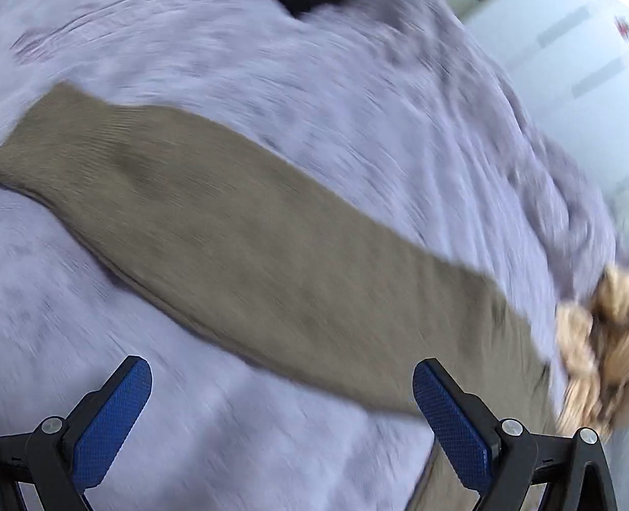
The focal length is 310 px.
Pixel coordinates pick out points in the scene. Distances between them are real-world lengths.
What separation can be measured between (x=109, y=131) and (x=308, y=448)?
0.272m

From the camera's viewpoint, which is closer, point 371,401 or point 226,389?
point 226,389

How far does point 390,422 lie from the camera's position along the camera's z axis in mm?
240

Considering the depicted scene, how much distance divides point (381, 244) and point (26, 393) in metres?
0.292

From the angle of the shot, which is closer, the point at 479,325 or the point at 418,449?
the point at 418,449

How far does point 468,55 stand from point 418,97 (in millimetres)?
224

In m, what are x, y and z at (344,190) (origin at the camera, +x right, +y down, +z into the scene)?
(0.028, -0.060, 0.288)

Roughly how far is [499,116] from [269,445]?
0.666 m

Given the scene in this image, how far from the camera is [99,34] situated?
0.199 meters

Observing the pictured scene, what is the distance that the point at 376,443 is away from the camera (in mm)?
226

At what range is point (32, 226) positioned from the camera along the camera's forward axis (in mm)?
141

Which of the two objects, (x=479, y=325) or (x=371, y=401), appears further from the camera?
(x=479, y=325)

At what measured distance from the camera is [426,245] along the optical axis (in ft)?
1.090

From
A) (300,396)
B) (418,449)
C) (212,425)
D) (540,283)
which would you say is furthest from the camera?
(540,283)

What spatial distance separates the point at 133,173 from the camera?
18.3 cm

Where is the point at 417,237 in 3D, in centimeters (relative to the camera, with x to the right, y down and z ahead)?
(11.0, -1.9, 32.7)

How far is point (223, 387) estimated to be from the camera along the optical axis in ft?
0.587

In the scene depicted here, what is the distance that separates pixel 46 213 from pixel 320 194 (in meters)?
0.211

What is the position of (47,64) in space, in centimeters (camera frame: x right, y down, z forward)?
(-23.0, -17.8, 16.5)

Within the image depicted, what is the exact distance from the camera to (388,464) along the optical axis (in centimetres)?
22.5

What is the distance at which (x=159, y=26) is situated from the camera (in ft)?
0.778

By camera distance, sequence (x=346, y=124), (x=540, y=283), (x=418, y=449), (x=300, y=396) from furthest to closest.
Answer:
1. (x=540, y=283)
2. (x=346, y=124)
3. (x=418, y=449)
4. (x=300, y=396)

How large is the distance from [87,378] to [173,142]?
0.561 ft
